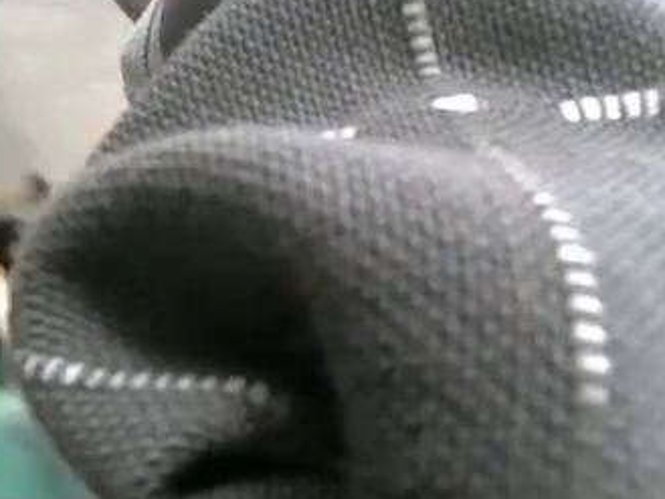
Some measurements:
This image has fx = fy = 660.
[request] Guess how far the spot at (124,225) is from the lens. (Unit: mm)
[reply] 65 mm
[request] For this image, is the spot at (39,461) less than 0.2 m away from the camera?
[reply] no
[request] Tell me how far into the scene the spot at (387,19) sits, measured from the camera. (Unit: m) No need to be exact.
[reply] 0.08 m
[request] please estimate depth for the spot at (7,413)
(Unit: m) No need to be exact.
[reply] 0.35 m
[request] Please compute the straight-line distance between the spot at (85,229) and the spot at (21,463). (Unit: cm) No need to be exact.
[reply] 36 cm
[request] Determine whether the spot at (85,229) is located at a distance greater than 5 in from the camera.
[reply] no
